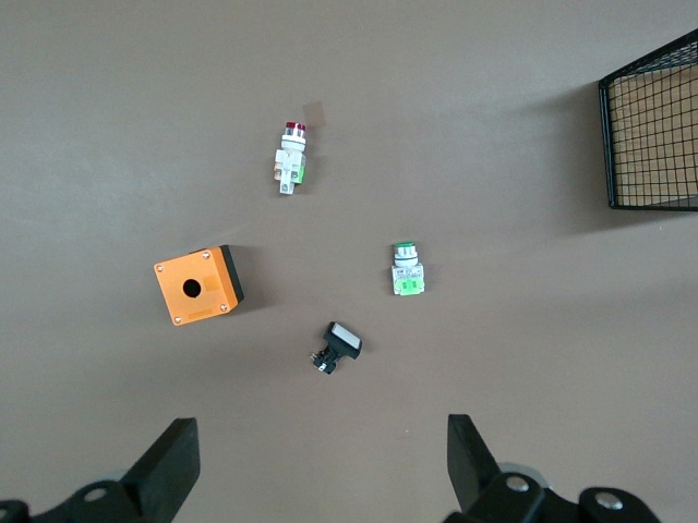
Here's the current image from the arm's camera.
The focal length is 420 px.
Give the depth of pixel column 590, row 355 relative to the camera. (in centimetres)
55.7 centimetres
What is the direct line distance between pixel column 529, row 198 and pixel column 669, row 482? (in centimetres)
44.6 centimetres
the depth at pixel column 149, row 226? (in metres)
0.543 metres
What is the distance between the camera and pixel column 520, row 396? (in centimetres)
56.9 centimetres
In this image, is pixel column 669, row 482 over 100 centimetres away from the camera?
No
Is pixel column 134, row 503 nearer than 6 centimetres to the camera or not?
No
